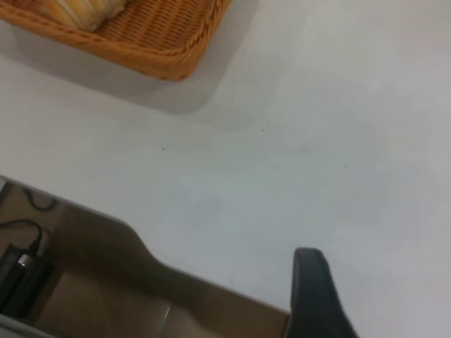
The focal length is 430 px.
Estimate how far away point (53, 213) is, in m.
1.308
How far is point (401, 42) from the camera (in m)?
0.507
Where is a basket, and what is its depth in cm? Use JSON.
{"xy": [158, 38], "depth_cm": 48.3}
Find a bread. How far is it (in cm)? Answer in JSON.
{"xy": [82, 14], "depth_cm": 45.8}
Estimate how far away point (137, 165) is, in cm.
44.3
